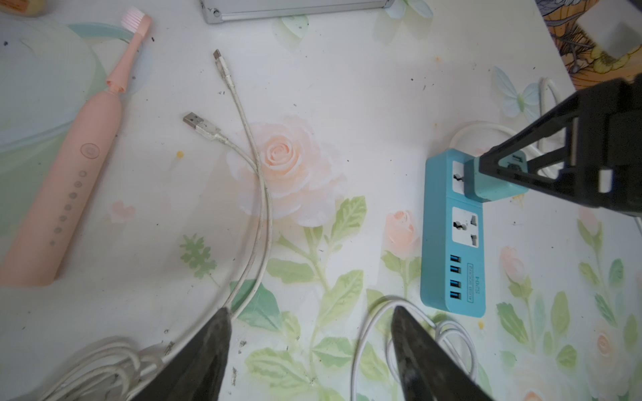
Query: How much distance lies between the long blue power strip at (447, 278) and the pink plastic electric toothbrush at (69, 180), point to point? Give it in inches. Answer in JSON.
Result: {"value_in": 12}
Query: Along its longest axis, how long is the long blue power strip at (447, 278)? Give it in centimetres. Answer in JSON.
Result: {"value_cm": 16}
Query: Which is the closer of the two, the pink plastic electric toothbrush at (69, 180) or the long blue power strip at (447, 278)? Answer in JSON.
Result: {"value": "pink plastic electric toothbrush"}
